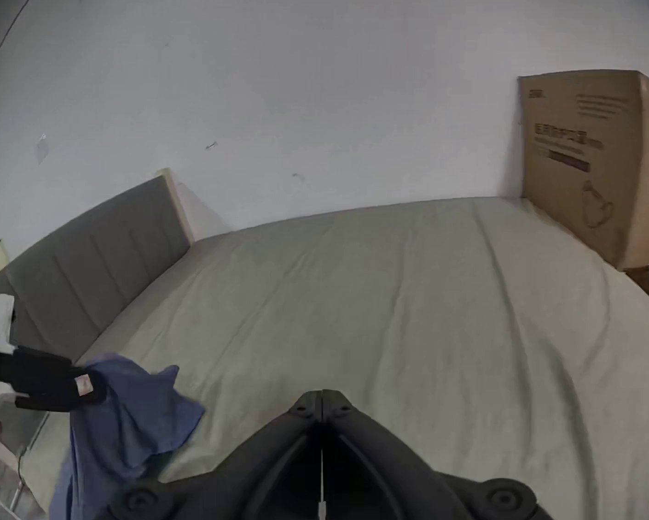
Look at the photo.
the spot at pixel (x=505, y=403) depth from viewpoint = 10 inches
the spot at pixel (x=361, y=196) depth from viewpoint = 40 inches
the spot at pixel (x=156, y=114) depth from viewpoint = 35 inches
